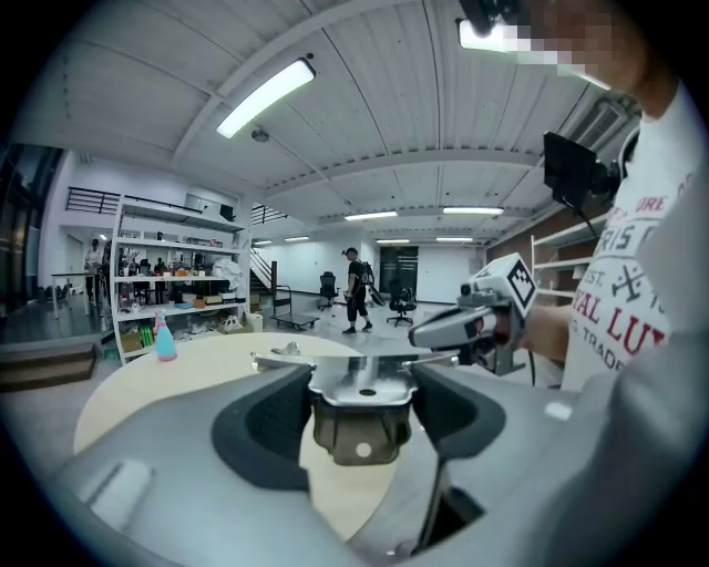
[request] What's the distance to pixel (300, 162) from the camera position?
Options: 2.25 metres | 4.87 metres | 3.31 metres
[reply] 2.25 metres
[request] In this picture, how far from the camera is pixel (456, 167)?
Options: 0.62 metres | 2.10 metres | 3.85 metres | 1.15 metres
[reply] 2.10 metres
[request] Find which of pixel (381, 186) and pixel (327, 352) lies farther from the camera.
Options: pixel (327, 352) | pixel (381, 186)
[reply] pixel (381, 186)
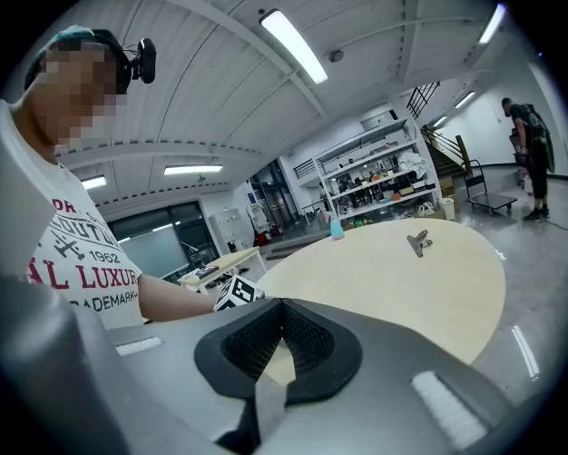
[request] What's the distance to pixel (166, 231) from the camera position?
Options: 3.06 metres | 2.07 metres
[reply] 3.06 metres
[request] In this picture, how far from the camera is pixel (364, 258)?
Options: 0.51 metres | 0.86 metres
[reply] 0.51 metres
[request] Find which of pixel (194, 208) and pixel (179, 151) lies farther from the camera.
Options: pixel (179, 151) | pixel (194, 208)
[reply] pixel (194, 208)
